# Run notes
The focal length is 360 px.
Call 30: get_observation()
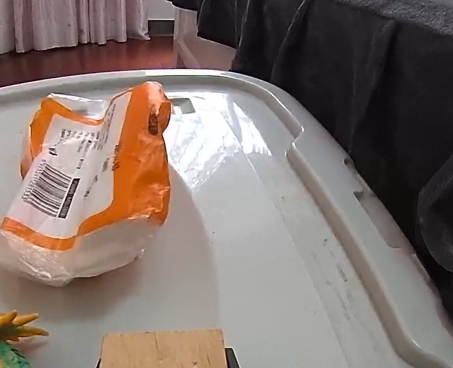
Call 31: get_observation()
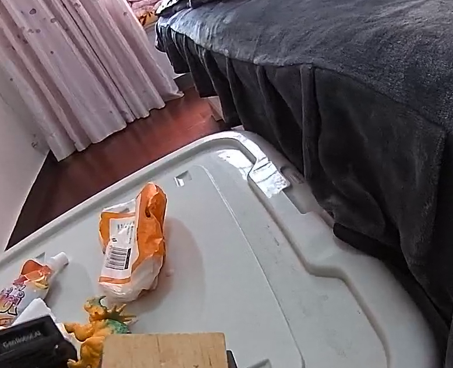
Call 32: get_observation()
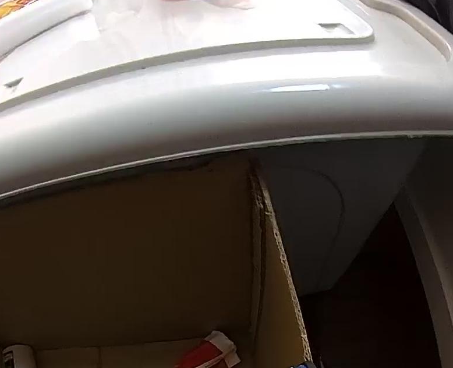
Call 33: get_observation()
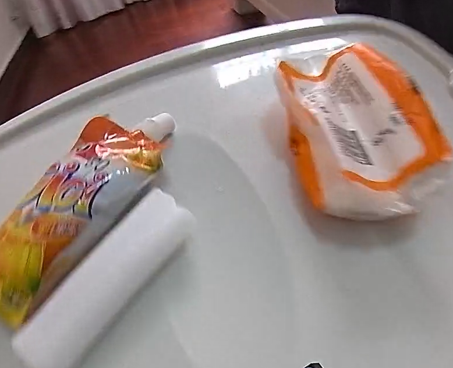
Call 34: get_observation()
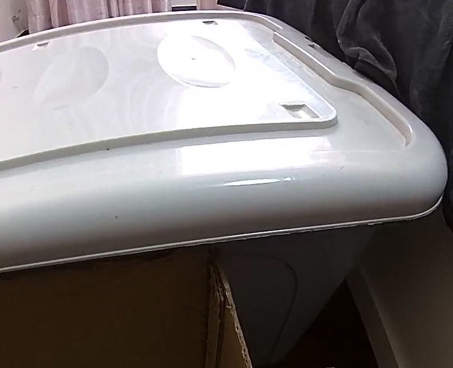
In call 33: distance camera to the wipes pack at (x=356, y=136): 19.0 cm
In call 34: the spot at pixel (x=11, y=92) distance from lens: 30.6 cm
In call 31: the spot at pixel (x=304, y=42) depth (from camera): 26.4 cm
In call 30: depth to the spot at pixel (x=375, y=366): 12.8 cm
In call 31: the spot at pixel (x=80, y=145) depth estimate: 197.4 cm
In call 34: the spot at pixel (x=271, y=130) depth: 23.5 cm
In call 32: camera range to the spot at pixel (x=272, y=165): 22.0 cm
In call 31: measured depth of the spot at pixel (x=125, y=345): 8.8 cm
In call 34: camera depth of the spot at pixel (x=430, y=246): 32.9 cm
